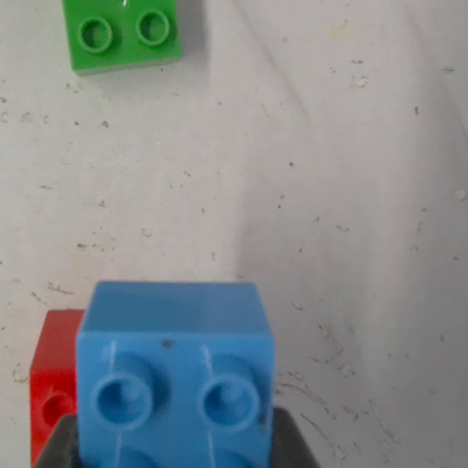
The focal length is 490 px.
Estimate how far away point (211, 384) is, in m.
0.072
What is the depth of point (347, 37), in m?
0.167
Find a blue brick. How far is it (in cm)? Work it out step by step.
Position in the image: (173, 345)
Edges: (79, 443), (270, 443)
Apparent span = 270 − 79 = 191 px
True span ≈ 2.9 cm
Distance = focal length × true span / apparent span = 490 × 2.9 / 191 = 7.4 cm
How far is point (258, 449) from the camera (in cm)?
7.5
